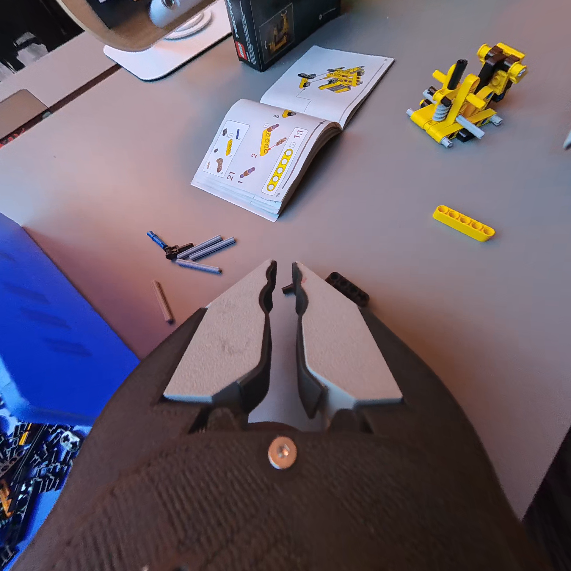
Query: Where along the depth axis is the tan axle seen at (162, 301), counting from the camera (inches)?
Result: 7.1
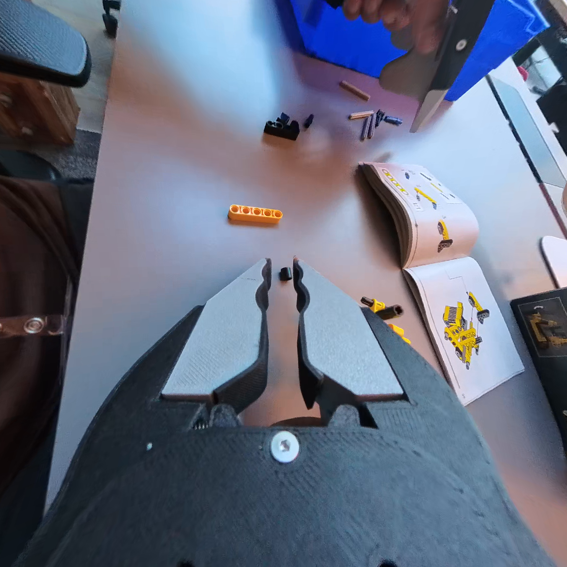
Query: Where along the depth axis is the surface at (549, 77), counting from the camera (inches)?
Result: 119.6
